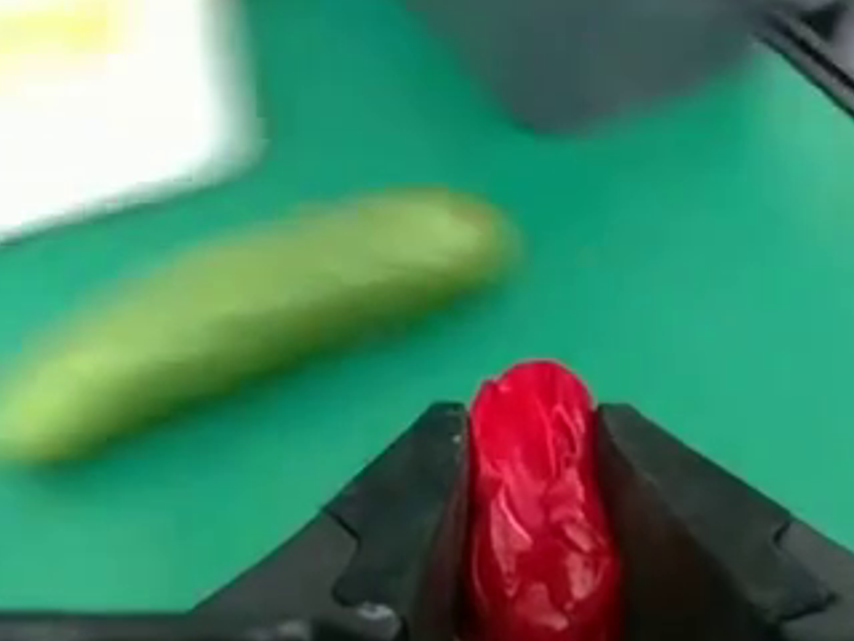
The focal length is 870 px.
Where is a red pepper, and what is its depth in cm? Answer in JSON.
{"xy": [540, 596], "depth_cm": 8.4}
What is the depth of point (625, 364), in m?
0.26
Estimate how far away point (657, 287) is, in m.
0.28
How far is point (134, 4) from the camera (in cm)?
28.2
